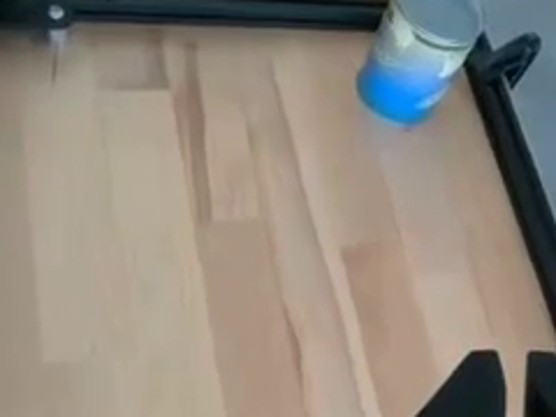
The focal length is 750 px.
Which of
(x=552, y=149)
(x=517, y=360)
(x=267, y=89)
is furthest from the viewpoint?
(x=552, y=149)

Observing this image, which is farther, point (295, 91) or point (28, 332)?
point (295, 91)

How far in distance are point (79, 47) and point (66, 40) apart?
1.0cm

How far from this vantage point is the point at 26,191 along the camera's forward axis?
50.1 centimetres

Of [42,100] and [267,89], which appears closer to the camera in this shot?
[42,100]

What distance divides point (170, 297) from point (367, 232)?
0.465 feet

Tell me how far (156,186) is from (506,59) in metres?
0.30

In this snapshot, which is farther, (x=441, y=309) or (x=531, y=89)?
(x=531, y=89)

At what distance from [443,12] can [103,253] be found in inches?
10.85

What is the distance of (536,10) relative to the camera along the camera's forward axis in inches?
76.79

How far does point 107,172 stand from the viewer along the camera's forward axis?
0.52 metres

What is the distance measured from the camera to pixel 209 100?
22.11 inches

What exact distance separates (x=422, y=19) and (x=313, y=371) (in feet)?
0.81

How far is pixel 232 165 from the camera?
539 mm

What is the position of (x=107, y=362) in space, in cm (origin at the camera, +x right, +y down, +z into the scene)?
(-9.6, 9.0, 45.6)

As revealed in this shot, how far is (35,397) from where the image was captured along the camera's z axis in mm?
439

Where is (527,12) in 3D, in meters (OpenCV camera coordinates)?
(0.656, -0.519, 1.934)

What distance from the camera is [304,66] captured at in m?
0.59

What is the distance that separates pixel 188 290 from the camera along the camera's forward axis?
487 mm

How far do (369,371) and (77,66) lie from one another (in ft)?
0.94

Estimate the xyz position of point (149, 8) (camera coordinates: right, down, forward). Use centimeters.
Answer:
(-8.7, -14.2, 57.6)

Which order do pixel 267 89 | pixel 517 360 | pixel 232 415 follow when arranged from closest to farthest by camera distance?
1. pixel 232 415
2. pixel 517 360
3. pixel 267 89

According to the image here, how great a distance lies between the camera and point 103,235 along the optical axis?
496mm
